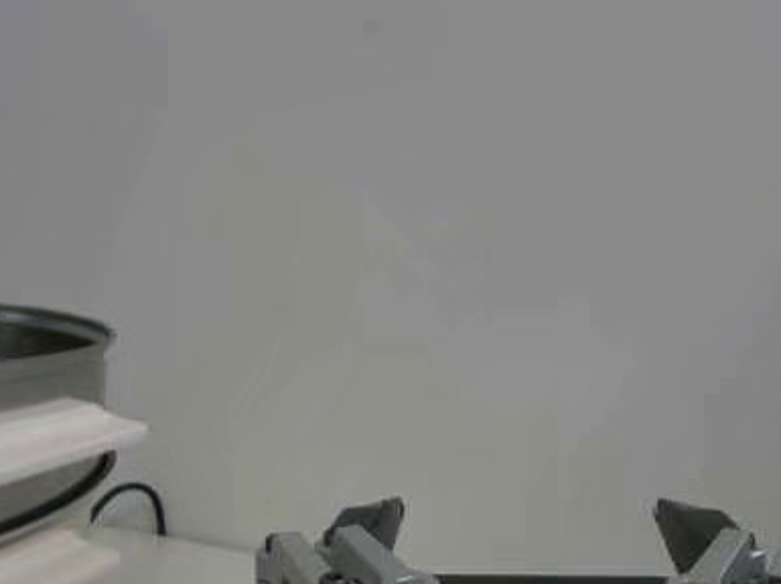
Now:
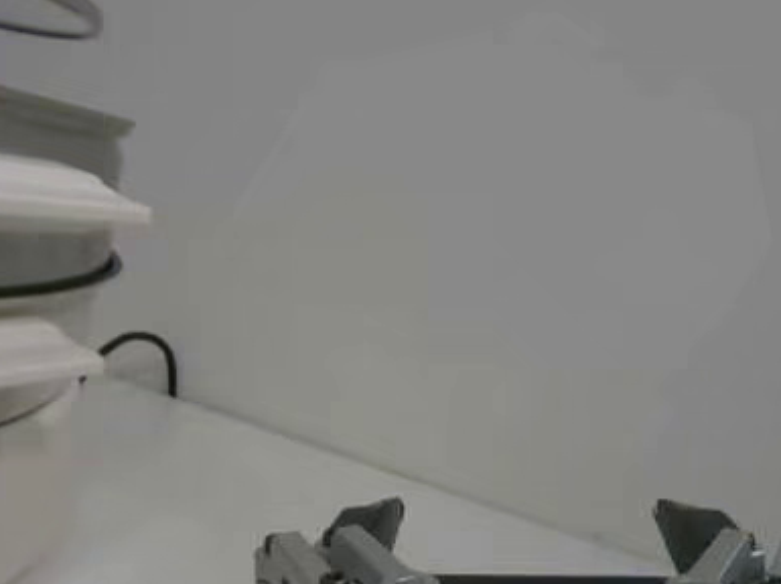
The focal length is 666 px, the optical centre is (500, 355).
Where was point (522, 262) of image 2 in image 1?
[468, 372]
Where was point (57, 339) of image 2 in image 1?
[79, 544]
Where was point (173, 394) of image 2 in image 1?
[162, 533]
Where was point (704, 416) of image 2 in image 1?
[650, 485]
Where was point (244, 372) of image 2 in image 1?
[228, 503]
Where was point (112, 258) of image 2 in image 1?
[107, 449]
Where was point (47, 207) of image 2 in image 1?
[68, 454]
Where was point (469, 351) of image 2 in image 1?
[433, 457]
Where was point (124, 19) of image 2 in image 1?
[79, 200]
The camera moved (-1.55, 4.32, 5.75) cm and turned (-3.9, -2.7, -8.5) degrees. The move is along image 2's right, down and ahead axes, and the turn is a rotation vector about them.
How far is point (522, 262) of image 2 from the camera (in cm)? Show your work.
In image 1: (468, 372)
Lens distortion: small
Without the rotation = (468, 372) rotated by (3.9, 2.7, 8.5) degrees = (500, 324)
Shift in y = 324 - 262 = 62 px
Pixels from centre = 324 - 355 = -31 px
Depth = (focal length · move down - pixels from centre · move ahead) / shift = (666 · 4.32 - (-31) · 5.75) / 62 = (2877.12 - (-178.25)) / 62 = 3055.37 / 62 = 49.3 cm
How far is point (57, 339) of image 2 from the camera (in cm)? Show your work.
In image 1: (79, 544)
Lens distortion: small
Without the rotation = (79, 544) rotated by (3.9, 2.7, 8.5) degrees = (108, 433)
Shift in y = 433 - 339 = 94 px
Pixels from centre = 433 - 355 = 78 px
Depth = (focal length · move down - pixels from centre · move ahead) / shift = (666 · 4.32 - 78 · 5.75) / 94 = (2877.12 - 448.5) / 94 = 2428.62 / 94 = 25.8 cm
